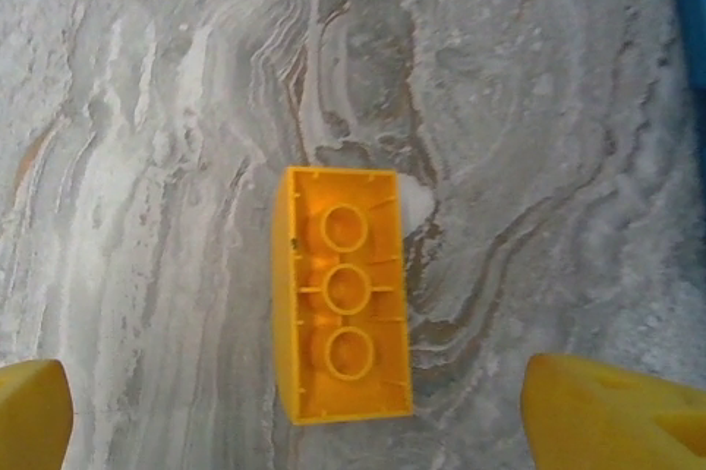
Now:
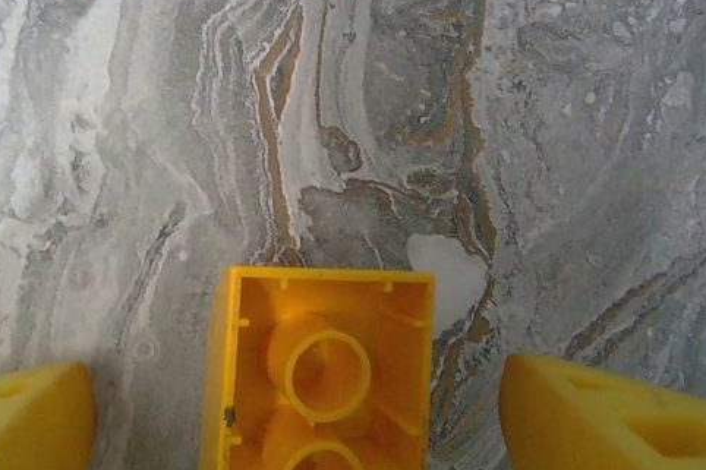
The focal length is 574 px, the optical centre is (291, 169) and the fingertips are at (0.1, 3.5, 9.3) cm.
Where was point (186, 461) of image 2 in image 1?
[262, 309]
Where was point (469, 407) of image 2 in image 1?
[433, 280]
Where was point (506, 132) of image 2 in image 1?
[435, 112]
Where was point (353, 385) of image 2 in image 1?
[358, 234]
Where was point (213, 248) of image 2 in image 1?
[267, 181]
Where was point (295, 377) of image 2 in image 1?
[326, 227]
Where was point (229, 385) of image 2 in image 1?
[291, 227]
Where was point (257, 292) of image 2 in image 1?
[301, 185]
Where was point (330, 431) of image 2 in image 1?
[348, 258]
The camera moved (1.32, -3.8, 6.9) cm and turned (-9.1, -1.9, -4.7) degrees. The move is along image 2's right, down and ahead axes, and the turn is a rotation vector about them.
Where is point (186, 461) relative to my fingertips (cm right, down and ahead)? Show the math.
In image 1: (262, 309)
Lens distortion: small
With the camera's turn undone = (262, 309) rotated by (9.1, 1.9, 4.7) degrees = (274, 213)
Shift in y = 213 − 461 = -248 px
Pixels from centre = 213 − 169 = 44 px
Depth = (focal length × move down − pixels from centre × move ahead) / shift = (574 × (-3.8) − 44 × 6.9) / (-248) = (-2181.2 − 303.6) / (-248) = -2484.8 / (-248) = 10.0 cm
Right of the camera = (x − centre x) × depth / focal length = (186 − 291) × 10.0 / 574 = -1.8 cm
Down from the camera = (y − centre y) × depth / focal length = (461 − 169) × 10.0 / 574 = 5.1 cm
From the fingertips = (right, down, depth) − fingertips = (-1.8, 5.1, 10.0) − (0.1, 3.5, 9.3) = (-1.9, 1.6, 0.7) cm
Is that point where the fingertips would close? maybe
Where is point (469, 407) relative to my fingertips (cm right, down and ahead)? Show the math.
In image 1: (433, 280)
Lens distortion: small
With the camera's turn undone = (433, 280) rotated by (9.1, 1.9, 4.7) degrees = (445, 200)
Shift in y = 200 − 407 = -207 px
Pixels from centre = 200 − 169 = 31 px
Depth = (focal length × move down − pixels from centre × move ahead) / shift = (574 × (-3.8) − 31 × 6.9) / (-207) = (-2181.2 − 213.9) / (-207) = -2395.1 / (-207) = 11.6 cm
Right of the camera = (x − centre x) × depth / focal length = (469 − 291) × 11.6 / 574 = 3.6 cm
Down from the camera = (y − centre y) × depth / focal length = (407 − 169) × 11.6 / 574 = 4.8 cm
From the fingertips = (right, down, depth) − fingertips = (3.6, 4.8, 11.6) − (0.1, 3.5, 9.3) = (3.5, 1.3, 2.3) cm
Is that point where the fingertips would close? no
